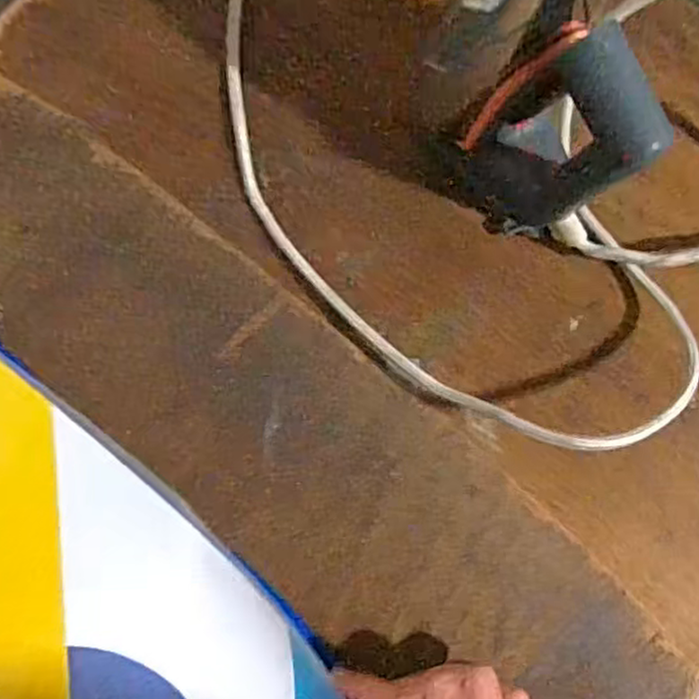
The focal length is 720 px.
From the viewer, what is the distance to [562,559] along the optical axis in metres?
0.41

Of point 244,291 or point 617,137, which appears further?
point 244,291

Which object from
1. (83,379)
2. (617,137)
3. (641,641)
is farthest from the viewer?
(83,379)

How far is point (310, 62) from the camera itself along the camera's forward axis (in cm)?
47.5

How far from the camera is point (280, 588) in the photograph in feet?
1.32

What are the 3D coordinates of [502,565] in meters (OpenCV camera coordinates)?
(0.092, 0.130, 0.408)

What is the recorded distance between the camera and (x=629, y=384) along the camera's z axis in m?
0.42

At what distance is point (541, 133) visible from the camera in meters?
0.40

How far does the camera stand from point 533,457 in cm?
42.0

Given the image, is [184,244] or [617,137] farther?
[184,244]

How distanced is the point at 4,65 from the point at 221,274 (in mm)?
182

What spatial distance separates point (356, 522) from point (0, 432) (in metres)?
0.20

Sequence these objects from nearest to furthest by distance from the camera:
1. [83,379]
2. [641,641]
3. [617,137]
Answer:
[617,137] → [641,641] → [83,379]

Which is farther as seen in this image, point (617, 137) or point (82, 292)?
point (82, 292)

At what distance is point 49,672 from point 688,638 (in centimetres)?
36.7

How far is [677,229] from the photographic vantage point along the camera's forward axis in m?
0.43

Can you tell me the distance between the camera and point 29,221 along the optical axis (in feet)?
1.52

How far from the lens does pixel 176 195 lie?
1.524 ft

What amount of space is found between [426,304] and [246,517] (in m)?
0.17

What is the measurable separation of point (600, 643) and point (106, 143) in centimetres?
42.2

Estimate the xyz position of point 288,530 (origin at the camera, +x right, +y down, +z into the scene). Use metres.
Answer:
(-0.033, 0.106, 0.413)

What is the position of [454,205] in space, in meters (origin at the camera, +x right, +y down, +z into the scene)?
(0.068, -0.088, 0.457)

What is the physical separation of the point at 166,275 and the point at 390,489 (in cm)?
18.4
